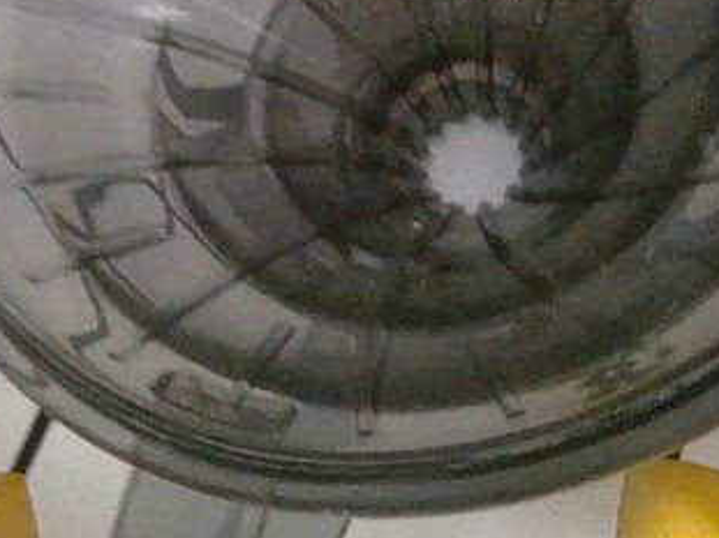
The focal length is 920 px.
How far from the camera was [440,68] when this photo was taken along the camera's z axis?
155 millimetres

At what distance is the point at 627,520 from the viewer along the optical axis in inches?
3.78

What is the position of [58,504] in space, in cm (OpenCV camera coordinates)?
(-5.5, 4.2, 16.7)

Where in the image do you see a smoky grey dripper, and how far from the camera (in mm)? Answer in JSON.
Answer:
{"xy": [465, 54], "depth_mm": 154}

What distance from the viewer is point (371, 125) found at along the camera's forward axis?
15.3 cm

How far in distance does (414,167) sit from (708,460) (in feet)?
0.208

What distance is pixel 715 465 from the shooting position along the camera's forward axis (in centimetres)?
14.2

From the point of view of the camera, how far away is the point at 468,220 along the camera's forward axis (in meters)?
0.151

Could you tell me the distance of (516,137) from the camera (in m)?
0.153

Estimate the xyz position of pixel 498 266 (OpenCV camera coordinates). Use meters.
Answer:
(0.021, -0.001, 0.143)

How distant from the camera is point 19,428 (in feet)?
0.562

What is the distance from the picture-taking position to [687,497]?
0.272 ft
